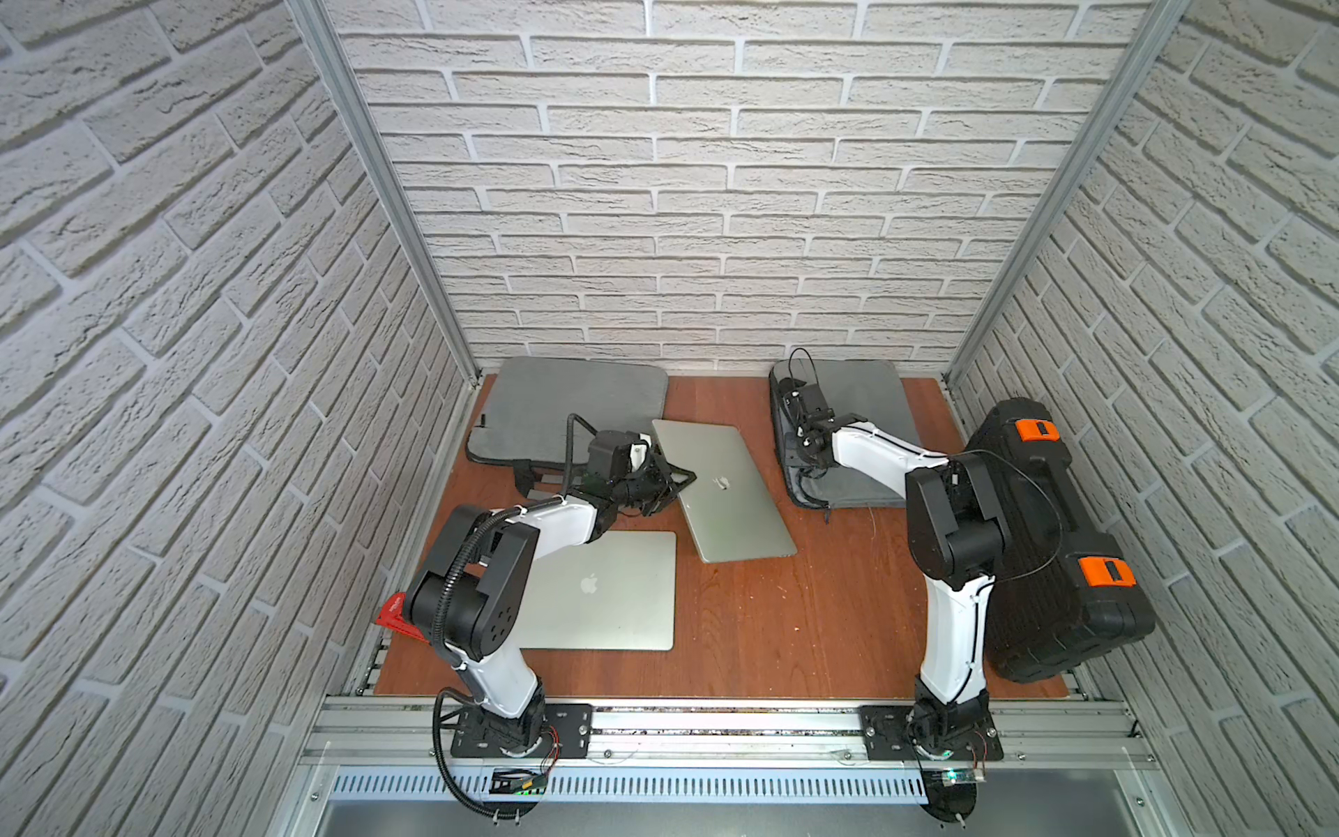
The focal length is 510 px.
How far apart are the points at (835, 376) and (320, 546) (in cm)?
105.4
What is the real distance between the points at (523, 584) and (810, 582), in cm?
57.0
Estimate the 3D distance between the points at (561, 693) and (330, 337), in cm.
65.7
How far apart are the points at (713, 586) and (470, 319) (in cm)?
79.9
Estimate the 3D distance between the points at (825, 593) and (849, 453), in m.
0.32
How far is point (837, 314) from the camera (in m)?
1.15
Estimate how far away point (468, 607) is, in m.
0.47
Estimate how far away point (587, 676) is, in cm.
81.1
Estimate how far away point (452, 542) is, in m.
0.50
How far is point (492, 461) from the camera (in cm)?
105.2
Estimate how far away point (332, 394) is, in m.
0.78
